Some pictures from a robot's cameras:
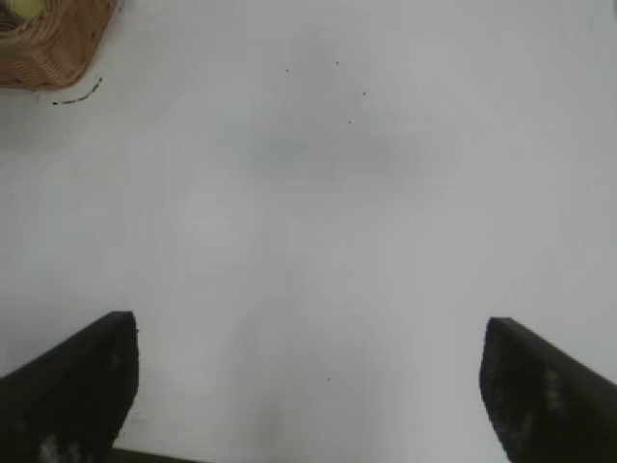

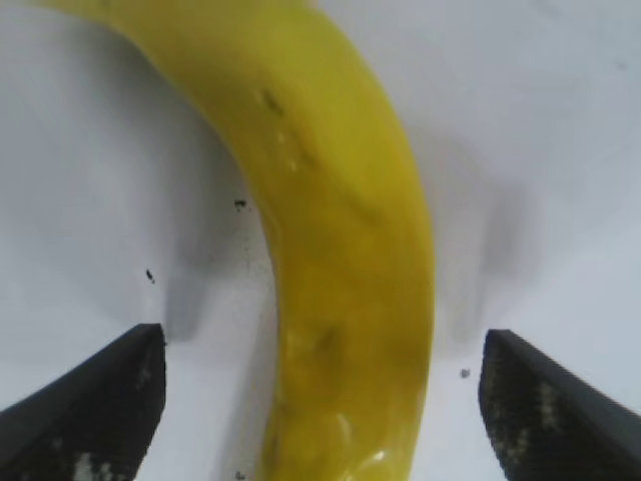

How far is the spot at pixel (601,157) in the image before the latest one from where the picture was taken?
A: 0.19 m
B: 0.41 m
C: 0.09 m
B: 0.41 m

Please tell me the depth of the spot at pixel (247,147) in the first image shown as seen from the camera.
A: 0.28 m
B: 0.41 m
B: 0.41 m

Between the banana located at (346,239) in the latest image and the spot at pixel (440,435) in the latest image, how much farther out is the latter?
0.04 m

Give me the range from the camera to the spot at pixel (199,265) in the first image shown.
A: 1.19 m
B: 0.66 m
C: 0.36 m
C: 0.36 m

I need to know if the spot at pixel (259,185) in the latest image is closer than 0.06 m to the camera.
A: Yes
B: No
B: No

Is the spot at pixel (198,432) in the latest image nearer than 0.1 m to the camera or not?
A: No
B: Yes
A: No

